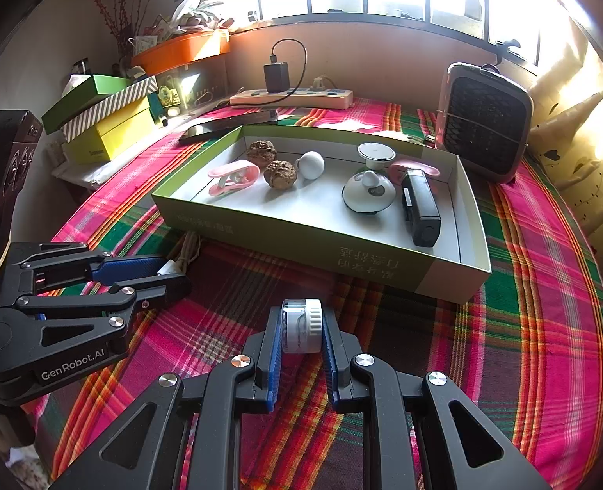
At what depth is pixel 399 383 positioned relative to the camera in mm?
67

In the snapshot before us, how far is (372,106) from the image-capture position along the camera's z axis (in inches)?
16.09

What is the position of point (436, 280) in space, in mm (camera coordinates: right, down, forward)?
(76, 19, 119)

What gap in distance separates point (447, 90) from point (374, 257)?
23.2 centimetres

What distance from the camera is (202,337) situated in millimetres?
125

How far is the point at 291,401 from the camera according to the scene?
101 mm

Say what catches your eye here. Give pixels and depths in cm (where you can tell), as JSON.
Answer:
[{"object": "cable", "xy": [185, 251]}, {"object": "jar", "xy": [302, 324], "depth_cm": 10.3}, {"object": "cloth", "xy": [535, 343]}, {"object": "box", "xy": [320, 253], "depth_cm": 13.8}]

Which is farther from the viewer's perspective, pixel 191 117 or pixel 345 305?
pixel 191 117

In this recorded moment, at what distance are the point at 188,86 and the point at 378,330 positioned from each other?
646mm

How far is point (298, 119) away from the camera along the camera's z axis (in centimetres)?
34.5

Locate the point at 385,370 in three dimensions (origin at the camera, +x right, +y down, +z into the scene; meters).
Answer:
(0.029, 0.043, 0.071)

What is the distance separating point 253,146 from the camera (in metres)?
0.23

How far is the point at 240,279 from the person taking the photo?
0.15 m

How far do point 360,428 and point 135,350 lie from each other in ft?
0.46

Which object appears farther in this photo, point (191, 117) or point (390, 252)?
point (191, 117)

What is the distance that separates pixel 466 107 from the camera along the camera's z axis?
0.608 ft

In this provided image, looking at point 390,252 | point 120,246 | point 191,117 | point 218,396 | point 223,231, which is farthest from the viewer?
point 191,117

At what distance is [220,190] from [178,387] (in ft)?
0.57
